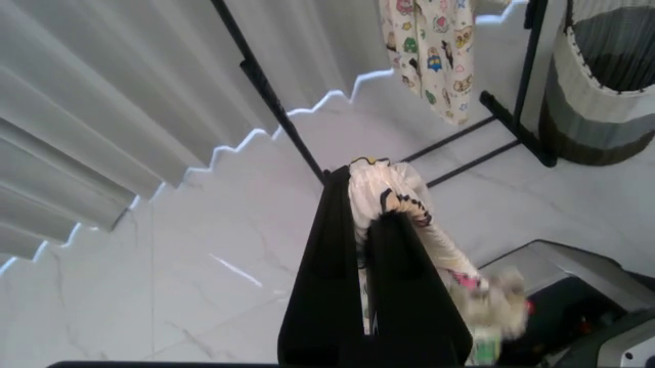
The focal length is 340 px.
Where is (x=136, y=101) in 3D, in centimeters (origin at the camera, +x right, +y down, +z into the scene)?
(-71.8, -31.9, 124.5)

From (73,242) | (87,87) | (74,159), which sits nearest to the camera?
(87,87)

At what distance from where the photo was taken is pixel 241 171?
1.530m

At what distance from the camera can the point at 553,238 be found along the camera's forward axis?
3.310ft

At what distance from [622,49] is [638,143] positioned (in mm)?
348

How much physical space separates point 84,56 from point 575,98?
145.8 centimetres

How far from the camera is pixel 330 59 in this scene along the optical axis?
1.422 meters

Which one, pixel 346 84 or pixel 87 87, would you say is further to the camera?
pixel 346 84

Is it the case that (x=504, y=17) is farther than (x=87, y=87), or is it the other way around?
(x=504, y=17)

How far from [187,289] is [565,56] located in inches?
57.39

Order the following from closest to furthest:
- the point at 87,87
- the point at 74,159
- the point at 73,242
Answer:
the point at 87,87 < the point at 74,159 < the point at 73,242

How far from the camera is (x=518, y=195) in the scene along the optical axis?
1105 mm

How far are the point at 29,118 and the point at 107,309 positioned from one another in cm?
80.4

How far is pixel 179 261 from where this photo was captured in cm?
138.7

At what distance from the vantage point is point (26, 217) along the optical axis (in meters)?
1.497

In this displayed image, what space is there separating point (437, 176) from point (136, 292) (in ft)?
4.289

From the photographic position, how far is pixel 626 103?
73.3 centimetres

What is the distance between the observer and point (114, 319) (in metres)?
1.343

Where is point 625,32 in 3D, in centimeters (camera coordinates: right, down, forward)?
(93.8, -48.1, 102.6)

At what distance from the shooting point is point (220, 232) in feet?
4.575

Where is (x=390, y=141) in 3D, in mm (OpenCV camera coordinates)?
(265, -181, 1365)

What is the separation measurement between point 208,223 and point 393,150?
84.7 cm

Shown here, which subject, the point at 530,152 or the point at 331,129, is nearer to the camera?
the point at 530,152
